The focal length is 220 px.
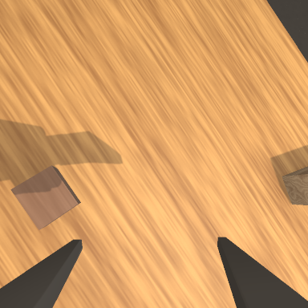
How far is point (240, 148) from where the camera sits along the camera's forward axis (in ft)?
0.753

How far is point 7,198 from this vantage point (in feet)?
0.585

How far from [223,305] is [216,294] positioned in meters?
0.012

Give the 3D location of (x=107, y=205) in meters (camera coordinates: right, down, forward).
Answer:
(-0.040, 0.044, 0.193)

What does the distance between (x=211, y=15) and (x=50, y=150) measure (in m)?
0.224

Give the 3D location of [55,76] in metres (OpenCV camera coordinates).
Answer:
(-0.086, -0.068, 0.202)

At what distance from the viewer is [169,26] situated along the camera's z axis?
23.6 centimetres

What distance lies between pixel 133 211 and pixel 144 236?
0.024 metres

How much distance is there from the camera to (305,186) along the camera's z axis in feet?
0.680

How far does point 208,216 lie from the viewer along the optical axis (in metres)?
0.210

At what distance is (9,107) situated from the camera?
7.47 inches

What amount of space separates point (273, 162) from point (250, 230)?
7.7cm

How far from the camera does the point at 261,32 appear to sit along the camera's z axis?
26.3cm

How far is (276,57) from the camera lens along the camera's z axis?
0.262 metres

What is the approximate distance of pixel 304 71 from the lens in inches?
10.52

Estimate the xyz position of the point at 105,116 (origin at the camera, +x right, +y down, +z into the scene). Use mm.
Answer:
(-44, -34, 205)
